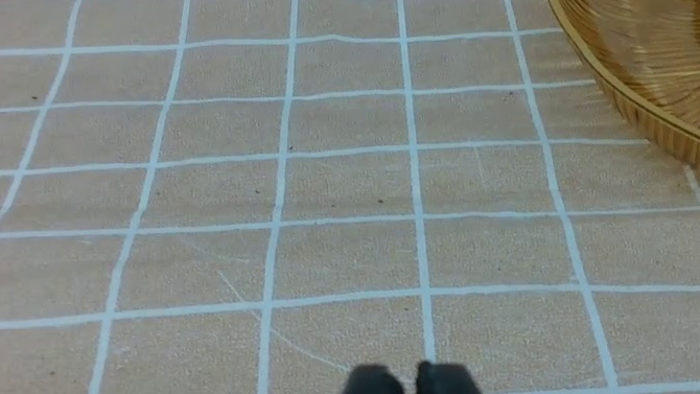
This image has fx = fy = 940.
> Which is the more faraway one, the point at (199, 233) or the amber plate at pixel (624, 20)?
The amber plate at pixel (624, 20).
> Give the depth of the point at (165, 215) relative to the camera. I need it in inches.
12.6 inches.
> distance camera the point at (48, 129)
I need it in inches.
14.2 inches.
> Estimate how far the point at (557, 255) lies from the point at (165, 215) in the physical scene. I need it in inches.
5.1 inches.
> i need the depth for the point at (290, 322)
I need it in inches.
11.1 inches.
